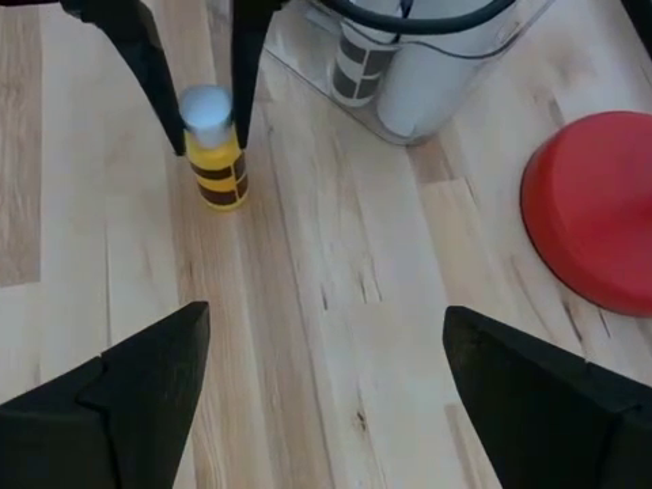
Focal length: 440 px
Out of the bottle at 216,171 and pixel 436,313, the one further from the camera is pixel 436,313.
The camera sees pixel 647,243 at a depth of 29.9 cm.
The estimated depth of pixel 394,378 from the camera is 28.0 cm.
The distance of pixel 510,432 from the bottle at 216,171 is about 20.0 cm.
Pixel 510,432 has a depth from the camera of 8.3 cm.
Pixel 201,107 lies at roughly 21.2 cm from the camera.
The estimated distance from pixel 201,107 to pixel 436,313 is 19.4 cm.
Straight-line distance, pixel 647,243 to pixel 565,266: 5.0 cm.
